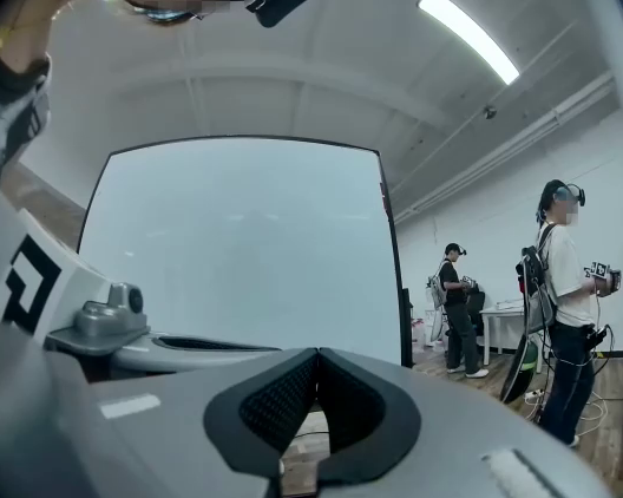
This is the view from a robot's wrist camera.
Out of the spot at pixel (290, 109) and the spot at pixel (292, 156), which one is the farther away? the spot at pixel (290, 109)
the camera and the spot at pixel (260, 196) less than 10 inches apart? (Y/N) N
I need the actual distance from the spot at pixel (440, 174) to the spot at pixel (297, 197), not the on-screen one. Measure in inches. 163.7 inches
